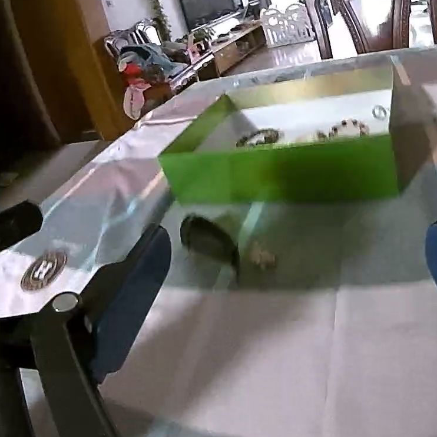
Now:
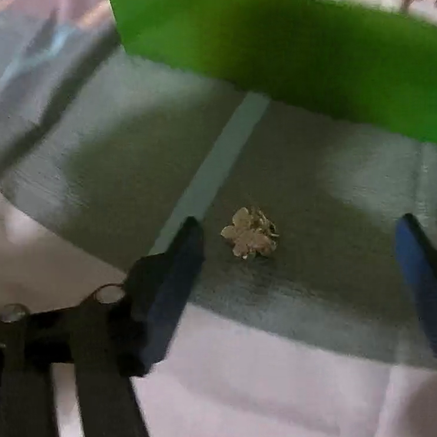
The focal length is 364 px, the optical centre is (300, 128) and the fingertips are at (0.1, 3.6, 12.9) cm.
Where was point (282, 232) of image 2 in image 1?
[278, 254]
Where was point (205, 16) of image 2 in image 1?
[219, 172]
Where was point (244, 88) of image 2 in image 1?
[249, 201]
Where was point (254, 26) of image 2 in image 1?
[248, 170]
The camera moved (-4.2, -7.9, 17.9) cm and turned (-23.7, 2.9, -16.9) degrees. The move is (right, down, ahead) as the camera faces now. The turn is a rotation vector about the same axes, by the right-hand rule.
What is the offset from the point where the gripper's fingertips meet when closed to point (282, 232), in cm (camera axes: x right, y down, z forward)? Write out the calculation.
In image 1: (278, 254)
Lens distortion: small
With the camera's turn undone = (278, 254) rotated by (23.7, -2.9, 16.9) degrees = (248, 87)
Shift in y = 87 - 232 = -145 px
Pixels from centre = 87 - 128 = -41 px
Depth = (focal length × move down - pixels from centre × move ahead) / shift = (364 × (-7.9) - (-41) × 17.9) / (-145) = (-2875.6 - (-733.9)) / (-145) = -2141.7 / (-145) = 14.8 cm
Right of the camera = (x - centre x) × depth / focal length = (282 - 300) × 14.8 / 364 = -0.7 cm
Down from the camera = (y - centre y) × depth / focal length = (232 - 128) × 14.8 / 364 = 4.2 cm
Offset = (right, down, depth) - fingertips = (-0.7, 4.2, 14.8) - (0.1, 3.6, 12.9) = (-0.8, 0.6, 1.9) cm
Between the fingers? no
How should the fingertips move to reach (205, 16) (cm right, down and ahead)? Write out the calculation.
In image 1: (219, 172)
Lens distortion: too large to triangulate
Depth by eye ≈ 18.8 cm
Right of the camera ≈ -5.2 cm
Down from the camera ≈ -6.2 cm
Offset = (right, down, depth) - fingertips = (-5.2, -6.2, 18.8) - (0.1, 3.6, 12.9) = (-5.3, -9.8, 5.9) cm
Between the fingers? no
